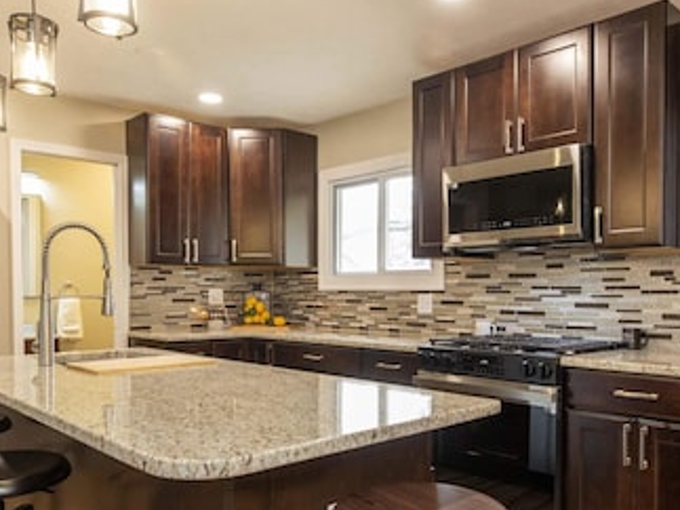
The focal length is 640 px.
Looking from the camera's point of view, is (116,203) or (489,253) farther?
(116,203)

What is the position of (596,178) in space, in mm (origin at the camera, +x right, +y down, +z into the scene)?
(1108, -323, 2750)

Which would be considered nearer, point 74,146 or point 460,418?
point 460,418

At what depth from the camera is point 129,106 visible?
444 centimetres

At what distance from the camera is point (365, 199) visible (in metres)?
4.54

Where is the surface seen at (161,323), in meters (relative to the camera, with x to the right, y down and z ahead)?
(-1.28, 0.51, 4.67)

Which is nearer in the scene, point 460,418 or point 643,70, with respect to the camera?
point 460,418

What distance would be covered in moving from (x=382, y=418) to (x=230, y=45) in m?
2.52

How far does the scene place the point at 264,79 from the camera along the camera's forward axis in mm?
3827

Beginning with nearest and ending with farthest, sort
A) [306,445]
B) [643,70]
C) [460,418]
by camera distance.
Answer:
[306,445] → [460,418] → [643,70]

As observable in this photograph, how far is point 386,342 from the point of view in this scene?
3479 mm

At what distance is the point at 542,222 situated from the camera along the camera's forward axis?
2.86m

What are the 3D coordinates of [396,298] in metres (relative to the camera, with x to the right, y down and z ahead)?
(0.38, 0.29, 4.17)

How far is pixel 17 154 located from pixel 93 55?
93 cm

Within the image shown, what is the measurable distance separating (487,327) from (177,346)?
1965mm

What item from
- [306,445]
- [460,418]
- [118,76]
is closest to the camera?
[306,445]

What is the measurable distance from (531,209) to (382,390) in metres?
1.55

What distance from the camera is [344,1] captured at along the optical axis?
9.26 feet

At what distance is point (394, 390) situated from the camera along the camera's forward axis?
1.70 m

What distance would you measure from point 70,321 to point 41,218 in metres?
0.94

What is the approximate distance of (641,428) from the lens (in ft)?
7.52

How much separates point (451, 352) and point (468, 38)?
150 cm

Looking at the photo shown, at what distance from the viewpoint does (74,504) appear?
1802 millimetres
